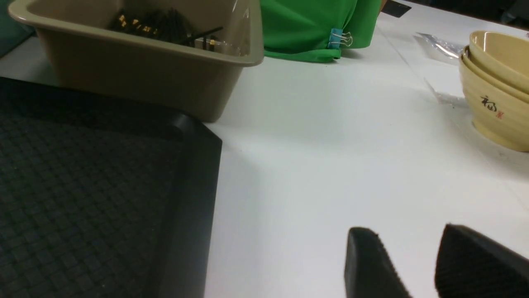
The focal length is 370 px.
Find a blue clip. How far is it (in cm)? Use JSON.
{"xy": [335, 38], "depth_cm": 66.0}
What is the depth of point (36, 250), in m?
0.251
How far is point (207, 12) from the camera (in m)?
0.597
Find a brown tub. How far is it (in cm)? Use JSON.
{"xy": [145, 74], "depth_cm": 37.5}
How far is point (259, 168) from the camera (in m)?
0.388
